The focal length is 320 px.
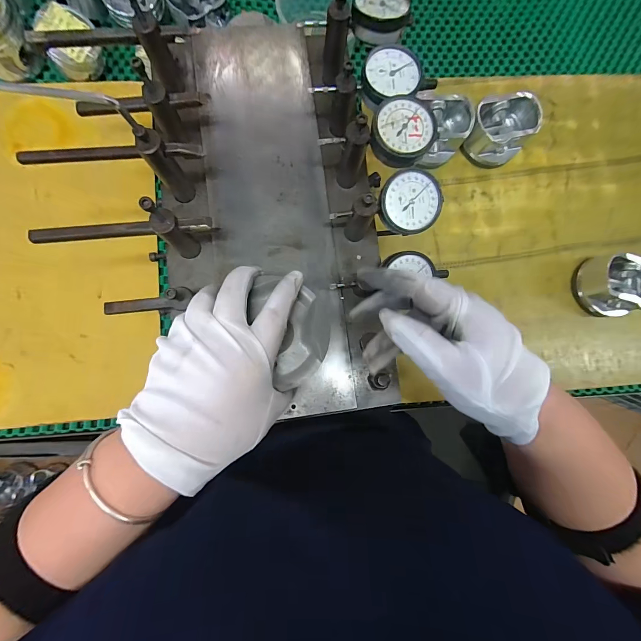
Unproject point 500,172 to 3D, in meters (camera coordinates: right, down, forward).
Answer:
(0.302, -0.247, 0.531)

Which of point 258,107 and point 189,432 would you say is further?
point 258,107

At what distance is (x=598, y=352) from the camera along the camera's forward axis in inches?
20.25

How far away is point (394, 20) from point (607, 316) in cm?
51.9

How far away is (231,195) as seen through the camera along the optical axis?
330 mm

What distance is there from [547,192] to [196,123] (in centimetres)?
55.1

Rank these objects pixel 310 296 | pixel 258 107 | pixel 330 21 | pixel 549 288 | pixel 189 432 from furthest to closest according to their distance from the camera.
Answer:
1. pixel 549 288
2. pixel 258 107
3. pixel 330 21
4. pixel 310 296
5. pixel 189 432

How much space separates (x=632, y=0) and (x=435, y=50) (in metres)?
0.425

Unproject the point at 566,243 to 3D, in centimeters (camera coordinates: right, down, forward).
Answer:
(40.9, -12.8, 52.6)

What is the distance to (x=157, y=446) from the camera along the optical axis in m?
0.191

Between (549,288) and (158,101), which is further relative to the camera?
(549,288)

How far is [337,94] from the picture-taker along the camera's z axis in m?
0.307

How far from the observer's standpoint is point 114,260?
46.2 cm

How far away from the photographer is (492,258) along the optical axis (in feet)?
1.659

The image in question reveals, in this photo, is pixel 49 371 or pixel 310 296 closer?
pixel 310 296

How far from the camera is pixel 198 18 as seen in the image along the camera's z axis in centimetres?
48.0

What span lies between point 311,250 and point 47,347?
0.407 metres

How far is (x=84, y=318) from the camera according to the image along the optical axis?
450 millimetres

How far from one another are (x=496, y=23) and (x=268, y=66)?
51.3 centimetres

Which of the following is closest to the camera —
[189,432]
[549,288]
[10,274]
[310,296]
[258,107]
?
[189,432]

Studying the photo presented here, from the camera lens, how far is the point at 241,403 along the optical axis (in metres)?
0.213

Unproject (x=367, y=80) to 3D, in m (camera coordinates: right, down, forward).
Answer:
(0.043, -0.219, 0.289)

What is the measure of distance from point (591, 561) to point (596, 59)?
82.0 centimetres
